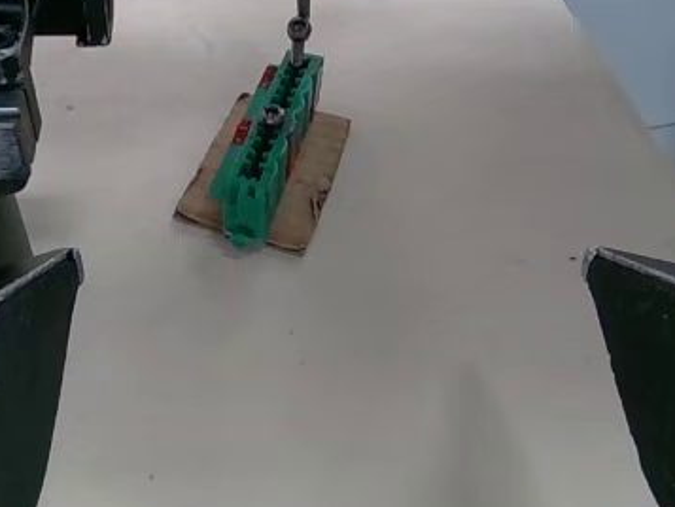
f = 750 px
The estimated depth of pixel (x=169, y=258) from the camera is 14.5 cm.
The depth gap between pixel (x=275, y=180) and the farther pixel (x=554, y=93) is 4.5 cm.
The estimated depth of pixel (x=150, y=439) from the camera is 12.1 cm.
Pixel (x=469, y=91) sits 18.6 cm from the camera.
